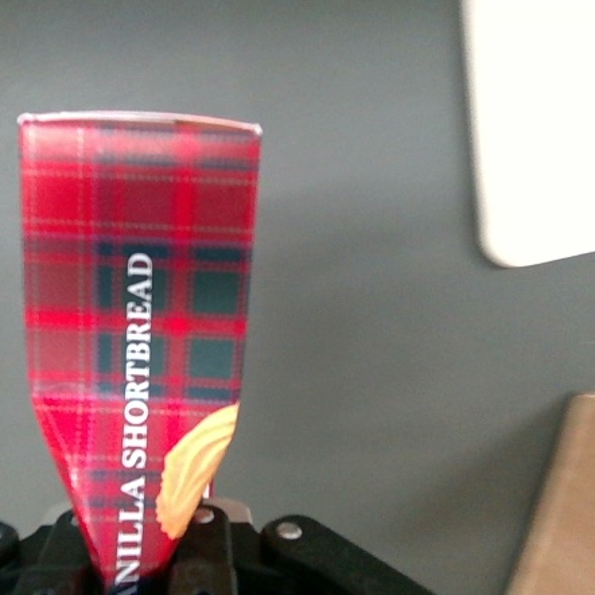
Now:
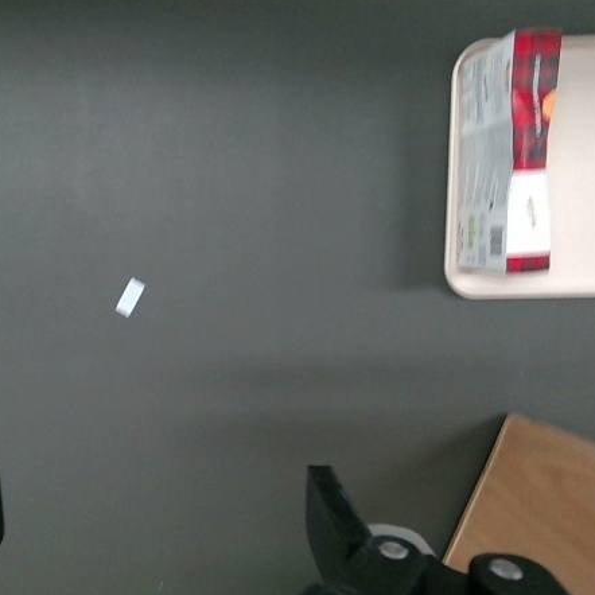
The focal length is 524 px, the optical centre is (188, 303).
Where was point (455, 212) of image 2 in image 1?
[484, 160]
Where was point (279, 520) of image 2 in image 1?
hidden
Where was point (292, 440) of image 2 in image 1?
[326, 470]
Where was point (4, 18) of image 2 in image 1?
out of view
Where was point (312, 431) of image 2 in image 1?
[348, 455]
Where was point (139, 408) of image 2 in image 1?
hidden
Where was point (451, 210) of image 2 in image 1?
[479, 160]
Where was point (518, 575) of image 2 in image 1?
on the gripper
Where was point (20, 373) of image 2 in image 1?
out of view
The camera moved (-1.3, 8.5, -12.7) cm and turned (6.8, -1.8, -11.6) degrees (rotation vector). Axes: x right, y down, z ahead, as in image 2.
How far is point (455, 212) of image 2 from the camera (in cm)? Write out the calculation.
Match in image 1: (484, 160)
Lens distortion: small
Corrected for the turn = (484, 160) rotated by (-6.8, 1.8, 11.6) degrees = (517, 286)
Parallax in y = 286 - 212 = 74 px
Pixels from centre = 286 - 303 = -17 px
Depth = (focal length * move down - pixels from centre * move ahead) / parallax = (524 * 8.5 - (-17) * (-12.7)) / 74 = (4454 - 215.9) / 74 = 4238.1 / 74 = 57.3 cm
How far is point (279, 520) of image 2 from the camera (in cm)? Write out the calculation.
Match in image 1: hidden, so can't triangulate
Depth ≈ 61.2 cm
